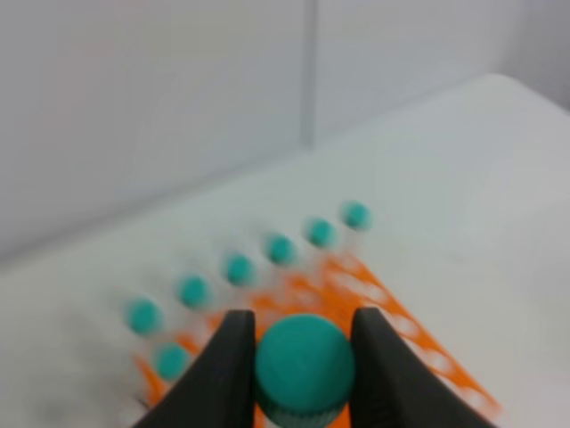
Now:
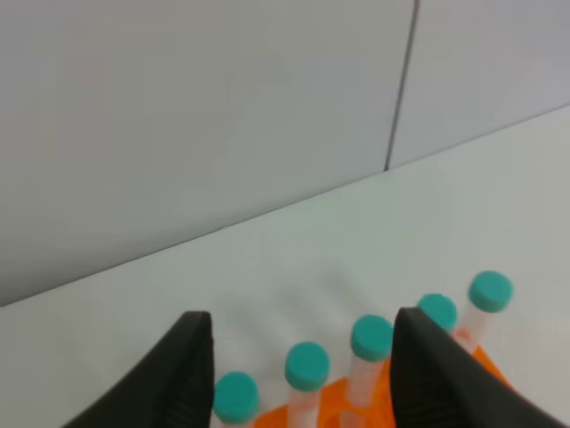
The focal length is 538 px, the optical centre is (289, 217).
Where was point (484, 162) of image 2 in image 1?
[372, 143]
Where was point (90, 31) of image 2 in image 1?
[69, 57]
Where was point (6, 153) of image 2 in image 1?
[8, 146]
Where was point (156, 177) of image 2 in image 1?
[118, 162]
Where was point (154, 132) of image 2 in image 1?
[116, 127]
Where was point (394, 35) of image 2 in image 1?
[290, 50]
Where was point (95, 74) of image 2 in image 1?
[73, 86]
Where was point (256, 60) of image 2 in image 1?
[189, 71]
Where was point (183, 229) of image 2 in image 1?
[140, 204]
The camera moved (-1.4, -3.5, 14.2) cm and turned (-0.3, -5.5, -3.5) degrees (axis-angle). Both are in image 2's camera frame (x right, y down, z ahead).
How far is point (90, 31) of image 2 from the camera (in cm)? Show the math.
In image 1: (69, 57)
Lens distortion: small
With the camera's turn undone = (69, 57) rotated by (0.3, 5.5, 3.5) degrees = (137, 48)
Parallax in x = 137 - 90 = 47 px
Pixels from centre = 137 - 289 = -152 px
Depth = (focal length · move right - pixels from centre · move ahead) / parallax = (538 · (-1.4) - (-152) · 14.2) / 47 = (-753.2 - (-2158.4)) / 47 = 1405.2 / 47 = 29.9 cm
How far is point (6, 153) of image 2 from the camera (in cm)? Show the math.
In image 1: (8, 146)
Lens distortion: small
With the camera's turn undone = (8, 146) rotated by (0.3, 5.5, 3.5) degrees = (75, 131)
Parallax in x = 75 - 6 = 69 px
Pixels from centre = 75 - 289 = -214 px
Depth = (focal length · move right - pixels from centre · move ahead) / parallax = (538 · (-1.4) - (-214) · 14.2) / 69 = (-753.2 - (-3038.8)) / 69 = 2285.6 / 69 = 33.1 cm
